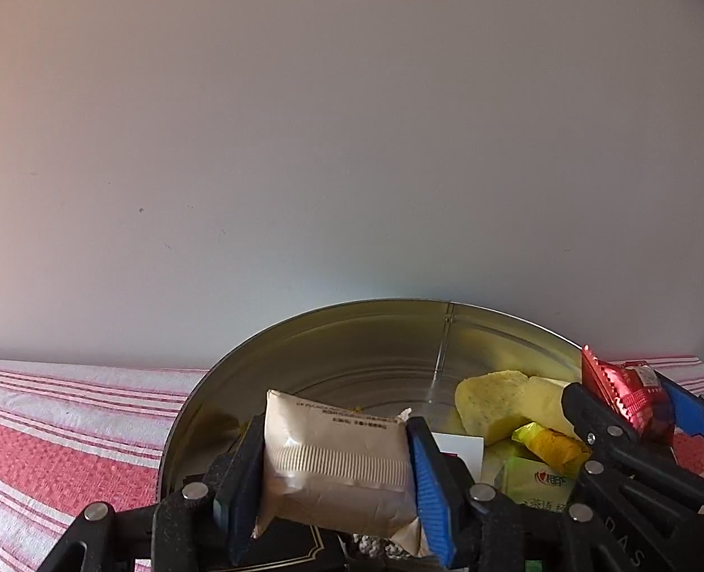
Prompt: How far is the tan packet from where the picture was taken? I need it in millimeters.
Response: 87 millimeters

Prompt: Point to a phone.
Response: I can't answer that: there isn't a phone in the photo.

Prompt: Where in the image can you see a small yellow wrapper?
Response: column 552, row 444

